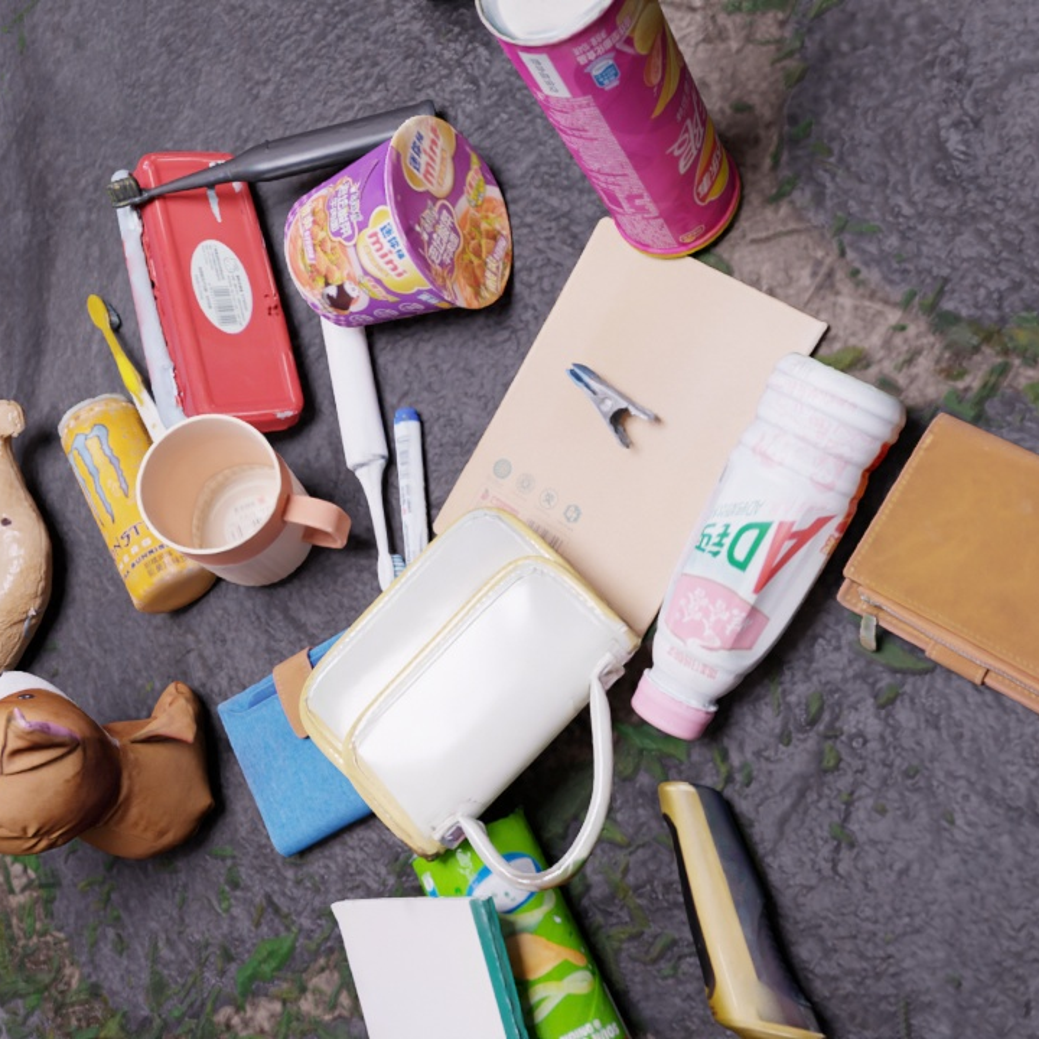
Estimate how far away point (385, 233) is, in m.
0.723
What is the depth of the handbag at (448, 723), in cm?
68.3
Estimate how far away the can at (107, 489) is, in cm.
88.0
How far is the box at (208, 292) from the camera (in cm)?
87.3
